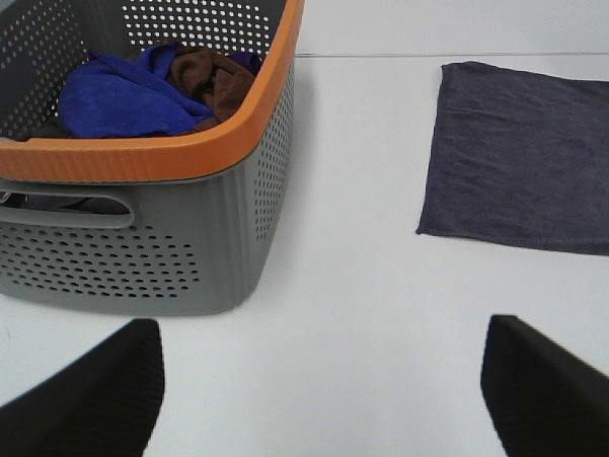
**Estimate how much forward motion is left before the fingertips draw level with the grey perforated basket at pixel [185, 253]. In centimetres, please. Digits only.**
21.4

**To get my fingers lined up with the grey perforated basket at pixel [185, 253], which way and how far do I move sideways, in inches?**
3.6 to the left

